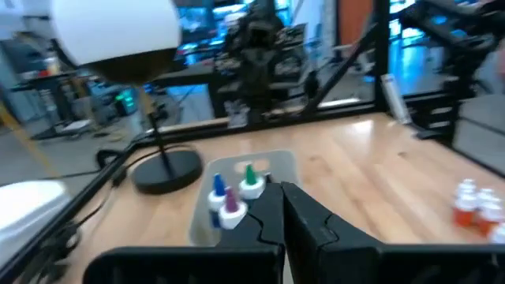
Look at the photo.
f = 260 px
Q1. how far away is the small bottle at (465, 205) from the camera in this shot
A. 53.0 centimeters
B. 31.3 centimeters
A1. B.

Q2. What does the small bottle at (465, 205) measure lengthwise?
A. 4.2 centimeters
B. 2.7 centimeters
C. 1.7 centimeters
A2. A.

